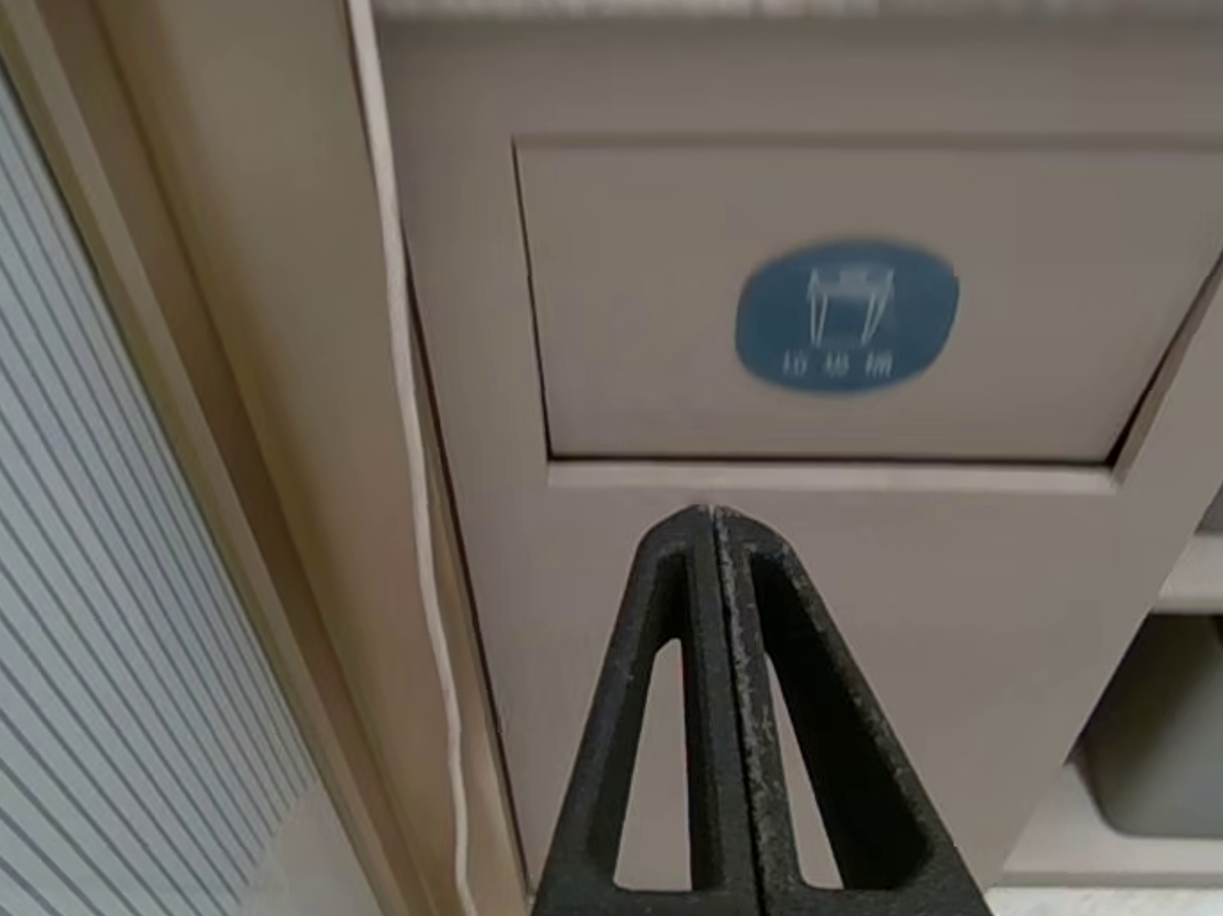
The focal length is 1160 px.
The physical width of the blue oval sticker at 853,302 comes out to 10.0 centimeters.
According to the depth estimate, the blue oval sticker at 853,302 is 52.5 centimeters from the camera.
